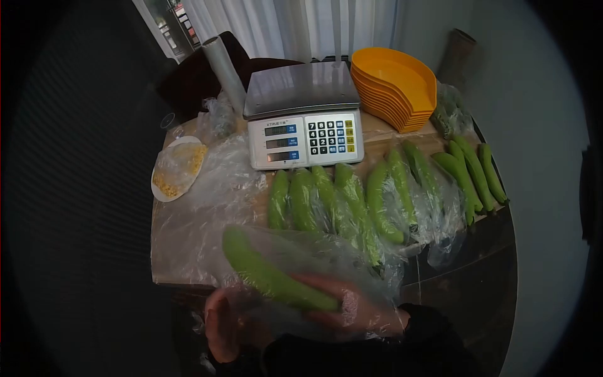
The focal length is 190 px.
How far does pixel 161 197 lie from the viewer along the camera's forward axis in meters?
0.512

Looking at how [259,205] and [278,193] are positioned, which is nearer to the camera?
[278,193]

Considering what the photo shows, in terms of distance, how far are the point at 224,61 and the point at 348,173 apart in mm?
423

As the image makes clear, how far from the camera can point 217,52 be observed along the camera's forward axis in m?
0.345

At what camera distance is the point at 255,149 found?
467 mm

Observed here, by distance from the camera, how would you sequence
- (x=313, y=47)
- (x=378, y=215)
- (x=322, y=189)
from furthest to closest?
1. (x=313, y=47)
2. (x=322, y=189)
3. (x=378, y=215)

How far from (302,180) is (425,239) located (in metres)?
0.333

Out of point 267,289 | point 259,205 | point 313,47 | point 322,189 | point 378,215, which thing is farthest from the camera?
point 313,47

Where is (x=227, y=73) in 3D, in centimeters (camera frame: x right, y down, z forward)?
(-19.6, -32.6, 41.7)

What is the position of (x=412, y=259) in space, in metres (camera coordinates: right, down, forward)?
(0.641, 0.371, 0.931)

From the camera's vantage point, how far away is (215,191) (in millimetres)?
501

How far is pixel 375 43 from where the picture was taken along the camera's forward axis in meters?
1.442

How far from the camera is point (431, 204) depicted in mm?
371

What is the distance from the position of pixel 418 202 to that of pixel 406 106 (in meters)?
0.240

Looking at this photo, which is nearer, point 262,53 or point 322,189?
point 322,189

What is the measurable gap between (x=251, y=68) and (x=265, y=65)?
164 millimetres

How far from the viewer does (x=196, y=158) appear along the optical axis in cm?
52.2

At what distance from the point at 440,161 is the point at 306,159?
0.364 m

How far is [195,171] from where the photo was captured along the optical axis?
517 mm

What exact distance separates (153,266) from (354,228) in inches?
23.44

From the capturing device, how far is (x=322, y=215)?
1.344 ft

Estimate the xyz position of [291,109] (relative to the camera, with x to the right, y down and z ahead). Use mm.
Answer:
(-22, -203, 429)

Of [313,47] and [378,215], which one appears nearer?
[378,215]
